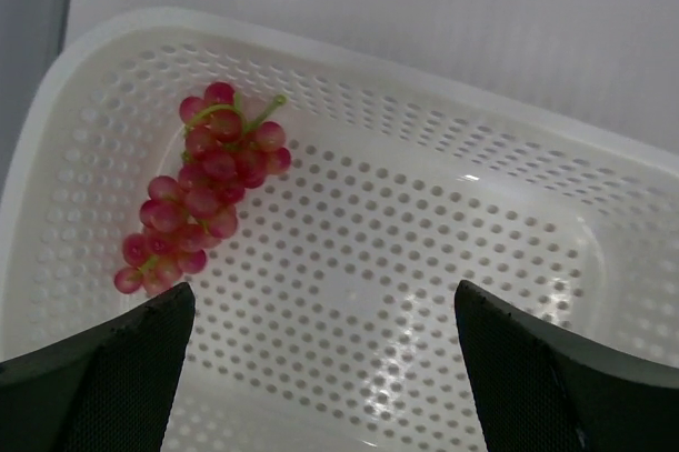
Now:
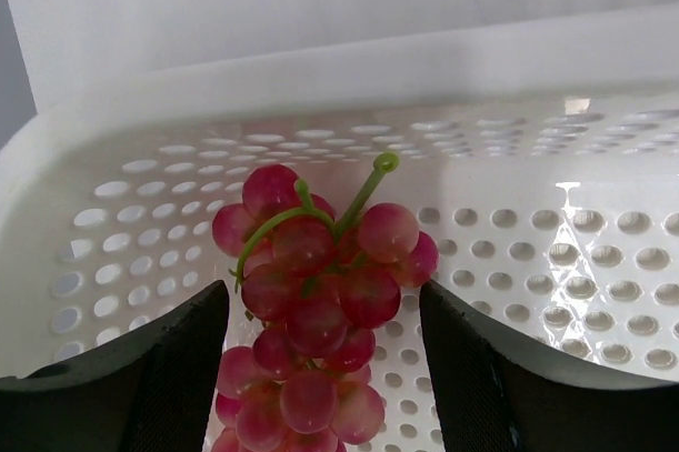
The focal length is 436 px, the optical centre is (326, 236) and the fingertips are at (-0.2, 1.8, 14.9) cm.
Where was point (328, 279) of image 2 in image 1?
[232, 149]
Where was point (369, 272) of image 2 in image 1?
[253, 153]
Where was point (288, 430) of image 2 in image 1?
[182, 223]
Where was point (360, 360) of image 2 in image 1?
[234, 198]
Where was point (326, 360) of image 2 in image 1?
[218, 186]
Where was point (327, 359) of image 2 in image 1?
[219, 186]
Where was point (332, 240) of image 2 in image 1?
[241, 130]
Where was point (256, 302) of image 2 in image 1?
[191, 145]
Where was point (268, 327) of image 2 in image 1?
[193, 161]
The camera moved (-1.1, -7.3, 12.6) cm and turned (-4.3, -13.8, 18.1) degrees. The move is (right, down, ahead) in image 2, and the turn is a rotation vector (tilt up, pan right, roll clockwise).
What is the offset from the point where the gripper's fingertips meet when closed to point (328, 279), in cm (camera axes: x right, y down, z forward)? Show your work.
Match in image 1: (232, 149)
Lens distortion: small
With the camera's turn undone = (232, 149) rotated by (4.3, 13.8, -18.1) degrees = (309, 135)
Disparity in y = 135 - 279 = -144 px
Pixels from centre = 135 - 236 = -101 px
Depth = (focal length * move down - pixels from centre * move ahead) / disparity = (436 * (-7.3) - (-101) * 12.6) / (-144) = (-3182.8 - (-1272.6)) / (-144) = -1910.2 / (-144) = 13.3 cm
Right of the camera = (x - centre x) * depth / focal length = (328 - 326) * 13.3 / 436 = 0.1 cm
Down from the camera = (y - centre y) * depth / focal length = (279 - 236) * 13.3 / 436 = 1.3 cm
From the fingertips = (right, down, depth) - fingertips = (0.1, 1.3, 13.3) - (-0.2, 1.8, 14.9) = (0.3, -0.5, -1.6) cm
Between the fingers? maybe
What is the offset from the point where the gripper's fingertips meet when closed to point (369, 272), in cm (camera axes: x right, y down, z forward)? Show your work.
Match in image 1: (253, 153)
Lens distortion: small
With the camera's turn undone = (253, 153) rotated by (4.3, 13.8, -18.1) degrees = (329, 131)
Disparity in y = 131 - 272 = -141 px
Pixels from centre = 131 - 236 = -105 px
Depth = (focal length * move down - pixels from centre * move ahead) / disparity = (436 * (-7.3) - (-105) * 12.6) / (-141) = (-3182.8 - (-1323)) / (-141) = -1859.8 / (-141) = 13.2 cm
Right of the camera = (x - centre x) * depth / focal length = (369 - 326) * 13.2 / 436 = 1.3 cm
Down from the camera = (y - centre y) * depth / focal length = (272 - 236) * 13.2 / 436 = 1.1 cm
From the fingertips = (right, down, depth) - fingertips = (1.3, 1.1, 13.2) - (-0.2, 1.8, 14.9) = (1.5, -0.7, -1.7) cm
Between the fingers? maybe
